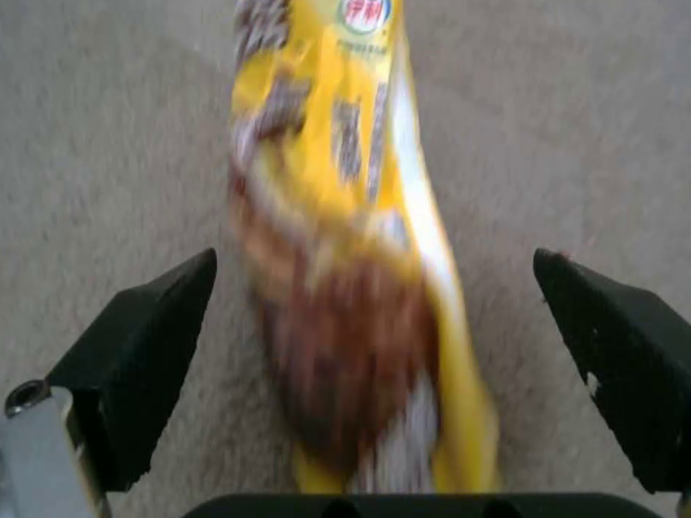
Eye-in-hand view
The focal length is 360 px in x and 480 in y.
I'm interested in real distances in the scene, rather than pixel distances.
distance the point at (152, 226) and the point at (663, 266)
A rough figure will do. Don't use digits.
Answer:
two hundred thirty-one millimetres
Find the distance between the point at (679, 263) and the camera. A rough figure will do. Don't use digits.
Answer:
one hundred seventy millimetres
The point at (634, 251) vs the point at (548, 56), which is nearer the lens?
Answer:
the point at (634, 251)
distance from camera to the point at (152, 226)? A rough figure will do. Don't use digits.
Answer:
one hundred fifty-four millimetres
How far does the point at (634, 251) sit from the point at (489, 118)? A rough figure will do. Don't use digits.
Answer:
eighty-three millimetres
So how far is the point at (679, 263) from the point at (460, 112)? A rough figure will do. Don't use digits.
Answer:
one hundred fifteen millimetres
